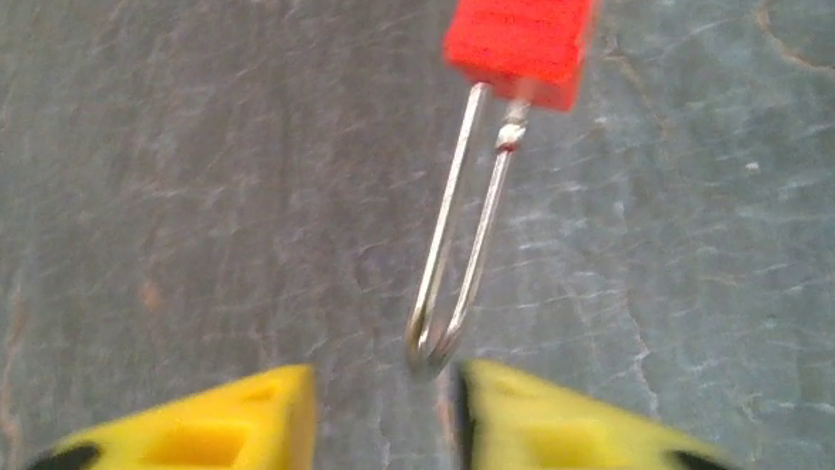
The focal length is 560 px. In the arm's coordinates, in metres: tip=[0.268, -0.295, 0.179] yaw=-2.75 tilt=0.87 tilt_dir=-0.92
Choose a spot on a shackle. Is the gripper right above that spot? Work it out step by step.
Shackle: pixel (455, 268)
Going straight down, the gripper lands at: (500, 398)
Gap right in the image: about -0.016 m
Gap up in the image: about 0.058 m
Image right, in the arm's axes = (cos(yaw), sin(yaw)) = (cos(-2.75), sin(-2.75)) = (-0.924, -0.382)
Image up, in the arm's axes = (-sin(yaw), cos(yaw)) = (0.382, -0.924)
Move = gap right * image right + gap up * image up = -0.016 * (-0.924, -0.382) + 0.058 * (0.382, -0.924) = (0.037, -0.047) m
Goal = tip + move = (0.268, -0.295) + (0.037, -0.047) = (0.305, -0.342) m
Distance to move = sqrt(0.037^2 + (-0.047)^2) = 0.060 m
Lined up (within 0.02 m)? 0.060 >= 0.02, so no
